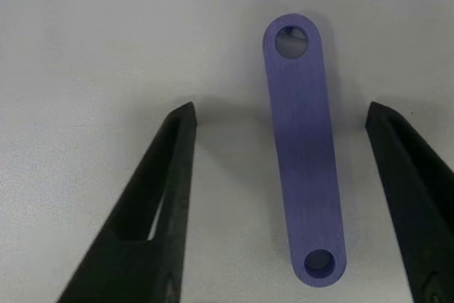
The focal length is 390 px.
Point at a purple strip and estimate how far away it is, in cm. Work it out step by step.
Pixel: (296, 78)
Endpoints: (288, 14), (321, 286)
Span in the image = √((321 − 288)² + (286 − 14)²) = 274 px
True span ≈ 8.7 cm
Depth = focal length × true span ÷ span in the image = 390 × 8.7 ÷ 274 = 12.4 cm
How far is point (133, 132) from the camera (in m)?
0.128
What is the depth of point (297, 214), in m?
0.123
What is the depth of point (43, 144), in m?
0.129
